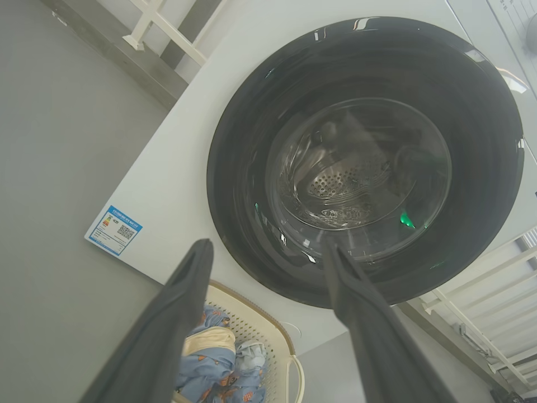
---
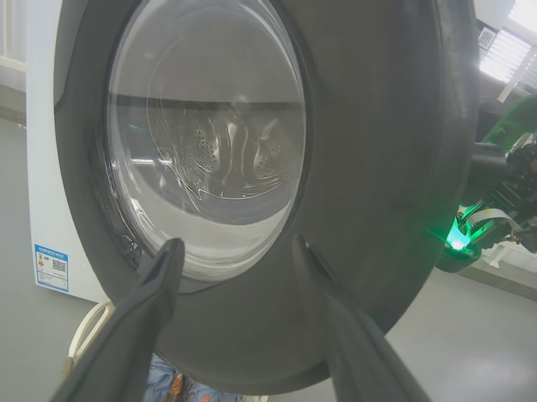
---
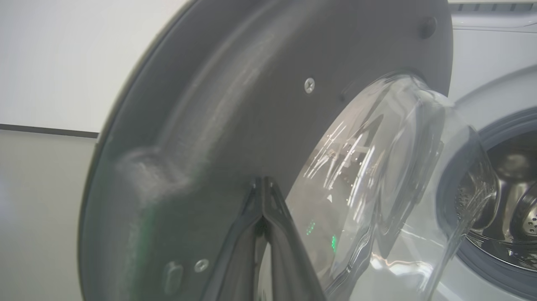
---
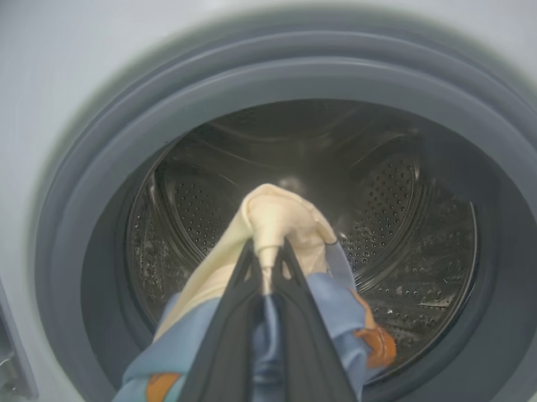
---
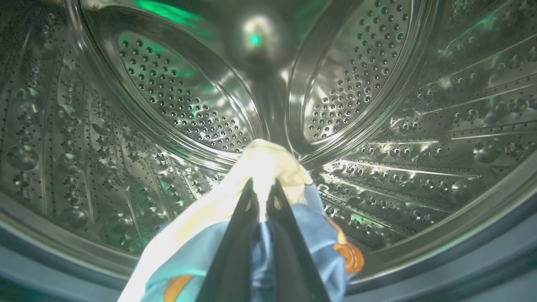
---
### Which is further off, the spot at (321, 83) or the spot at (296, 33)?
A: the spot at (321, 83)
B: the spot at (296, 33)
A

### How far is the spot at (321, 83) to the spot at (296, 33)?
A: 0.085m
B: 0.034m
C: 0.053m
A

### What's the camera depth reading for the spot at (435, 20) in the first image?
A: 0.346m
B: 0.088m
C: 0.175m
A

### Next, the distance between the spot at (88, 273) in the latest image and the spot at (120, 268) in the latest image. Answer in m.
0.020m

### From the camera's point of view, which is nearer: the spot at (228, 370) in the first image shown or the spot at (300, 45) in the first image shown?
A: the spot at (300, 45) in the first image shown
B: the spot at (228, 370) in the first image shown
A

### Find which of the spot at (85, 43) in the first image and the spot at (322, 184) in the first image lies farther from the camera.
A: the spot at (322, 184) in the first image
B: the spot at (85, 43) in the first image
B

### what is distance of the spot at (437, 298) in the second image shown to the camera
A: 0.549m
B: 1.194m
B

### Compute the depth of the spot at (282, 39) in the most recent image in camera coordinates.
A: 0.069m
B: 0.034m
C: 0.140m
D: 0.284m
D

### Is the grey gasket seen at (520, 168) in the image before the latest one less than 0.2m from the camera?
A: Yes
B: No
A

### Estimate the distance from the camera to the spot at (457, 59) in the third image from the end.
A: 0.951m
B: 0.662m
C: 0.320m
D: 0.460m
C

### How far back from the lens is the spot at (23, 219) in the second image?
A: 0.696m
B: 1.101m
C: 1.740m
A

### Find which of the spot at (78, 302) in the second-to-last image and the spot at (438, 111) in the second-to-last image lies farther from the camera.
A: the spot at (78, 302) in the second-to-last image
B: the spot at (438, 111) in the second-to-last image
A

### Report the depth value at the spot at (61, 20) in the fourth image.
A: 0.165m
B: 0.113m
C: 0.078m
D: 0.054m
B

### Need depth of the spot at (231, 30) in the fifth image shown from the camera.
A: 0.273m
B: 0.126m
A

